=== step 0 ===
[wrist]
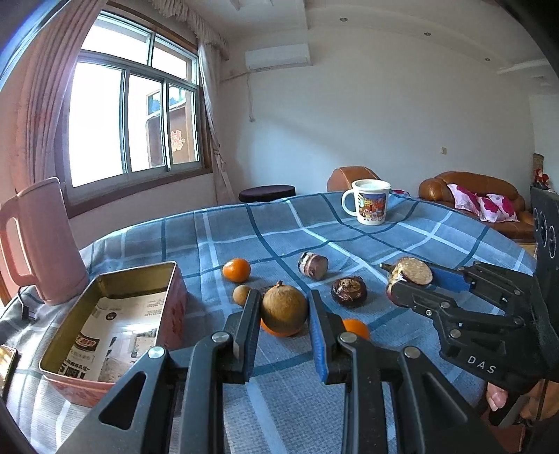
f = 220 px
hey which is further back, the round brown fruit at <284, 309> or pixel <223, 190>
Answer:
pixel <223, 190>
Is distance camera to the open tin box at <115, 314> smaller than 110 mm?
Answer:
no
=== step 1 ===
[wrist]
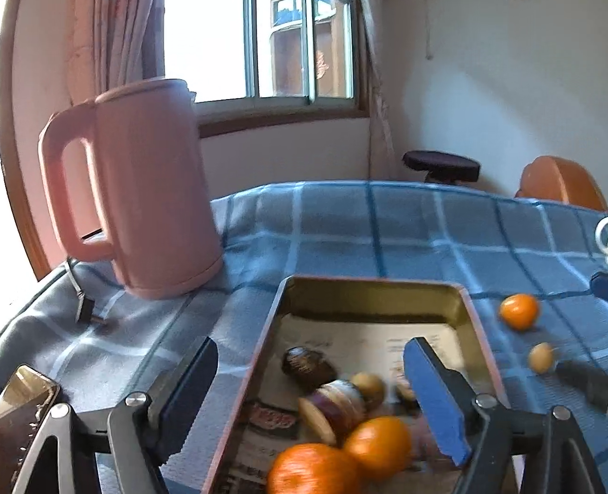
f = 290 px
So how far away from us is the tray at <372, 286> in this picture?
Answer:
~231 mm
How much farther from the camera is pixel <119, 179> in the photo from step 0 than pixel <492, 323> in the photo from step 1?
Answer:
882 mm
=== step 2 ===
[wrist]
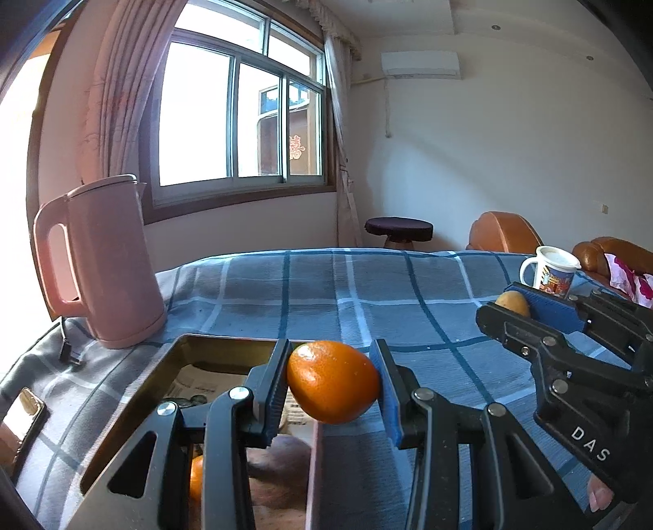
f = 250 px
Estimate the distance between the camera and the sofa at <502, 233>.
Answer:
~1121 mm
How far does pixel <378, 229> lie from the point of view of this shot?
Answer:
~2067 mm
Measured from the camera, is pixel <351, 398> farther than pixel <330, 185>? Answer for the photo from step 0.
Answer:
no
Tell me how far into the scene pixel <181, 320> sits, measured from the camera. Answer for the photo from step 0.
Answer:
~213 mm
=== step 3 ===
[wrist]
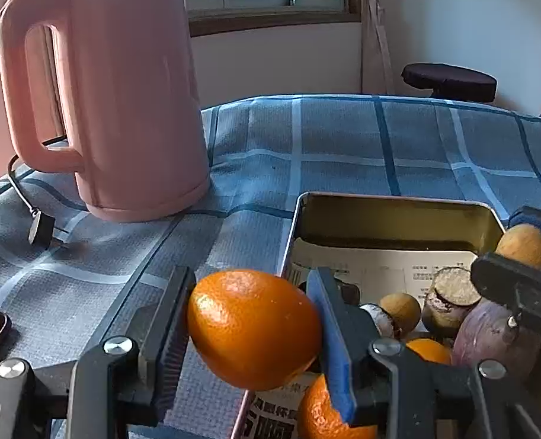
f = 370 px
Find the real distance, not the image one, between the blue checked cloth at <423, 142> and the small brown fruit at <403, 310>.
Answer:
~269 mm
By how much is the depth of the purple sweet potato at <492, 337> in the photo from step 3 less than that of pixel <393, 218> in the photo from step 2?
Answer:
2200 mm
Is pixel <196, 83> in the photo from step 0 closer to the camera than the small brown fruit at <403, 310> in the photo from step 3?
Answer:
no
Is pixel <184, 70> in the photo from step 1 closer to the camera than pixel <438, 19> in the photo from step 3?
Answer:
yes
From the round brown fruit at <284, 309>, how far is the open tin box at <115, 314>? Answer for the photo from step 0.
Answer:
~270 mm
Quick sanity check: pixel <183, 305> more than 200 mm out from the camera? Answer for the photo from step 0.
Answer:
yes
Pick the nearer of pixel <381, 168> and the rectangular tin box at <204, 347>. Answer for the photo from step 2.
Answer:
the rectangular tin box at <204, 347>
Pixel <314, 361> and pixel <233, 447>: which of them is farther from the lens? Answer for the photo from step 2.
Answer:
pixel <314, 361>
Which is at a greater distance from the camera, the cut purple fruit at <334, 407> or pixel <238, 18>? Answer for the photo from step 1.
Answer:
pixel <238, 18>
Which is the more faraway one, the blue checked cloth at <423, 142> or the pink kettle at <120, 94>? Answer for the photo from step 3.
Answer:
the blue checked cloth
